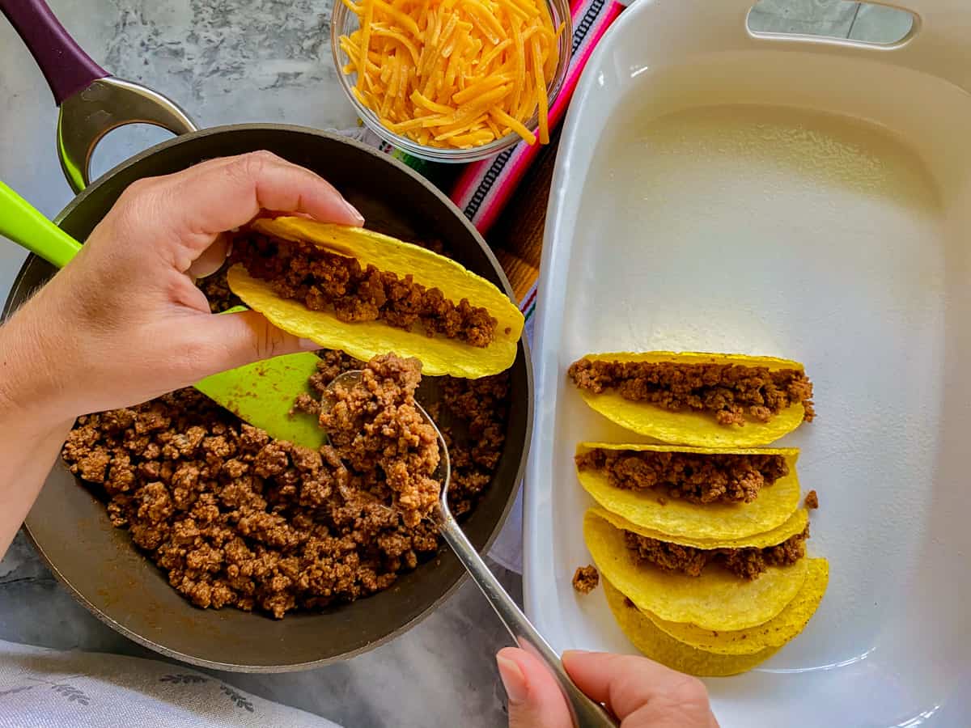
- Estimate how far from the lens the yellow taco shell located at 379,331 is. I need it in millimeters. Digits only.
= 502
